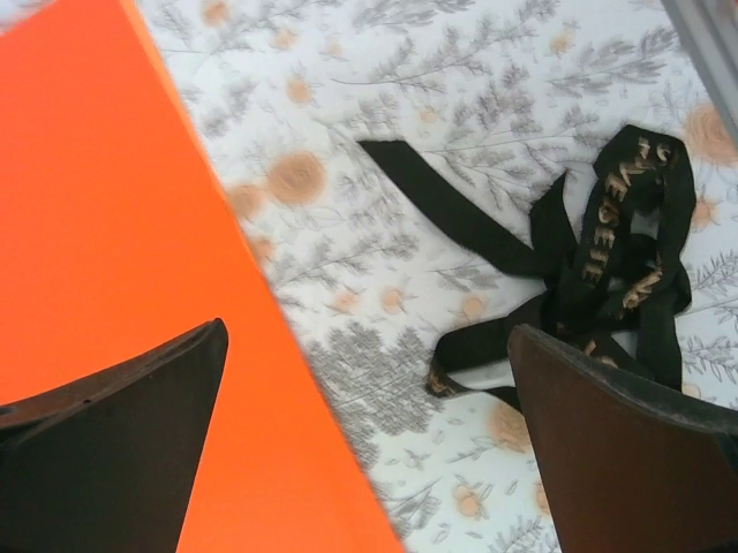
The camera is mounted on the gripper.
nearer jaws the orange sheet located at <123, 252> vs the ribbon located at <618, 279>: The ribbon
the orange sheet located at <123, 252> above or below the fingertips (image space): Above
